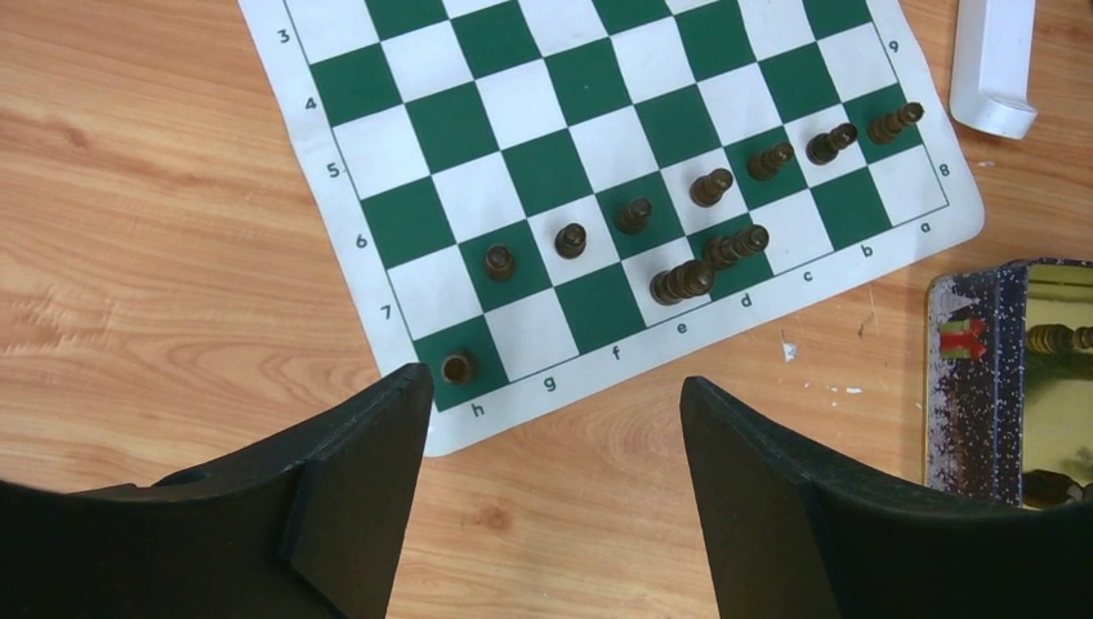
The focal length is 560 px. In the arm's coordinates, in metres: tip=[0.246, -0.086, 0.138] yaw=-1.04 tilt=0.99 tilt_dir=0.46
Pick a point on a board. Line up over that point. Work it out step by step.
Board: pixel (491, 116)
Spot straight below the gripper: (528, 382)
Gap right in the picture: about -0.022 m
Gap up in the picture: about 0.134 m
Picture right, in the arm's axes = (cos(yaw), sin(yaw)) = (cos(-1.04), sin(-1.04)) = (0.506, -0.862)
Picture up, in the arm's axes = (-sin(yaw), cos(yaw)) = (0.862, 0.506)
Move = gap right * picture right + gap up * picture up = -0.022 * (0.506, -0.862) + 0.134 * (0.862, 0.506) = (0.104, 0.087) m
New position = tip + move = (0.246, -0.086) + (0.104, 0.087) = (0.350, 0.001) m
Distance to move = sqrt(0.104^2 + 0.087^2) = 0.136 m
Lined up to begin with (within 0.02 m)? 0.136 >= 0.02, so no
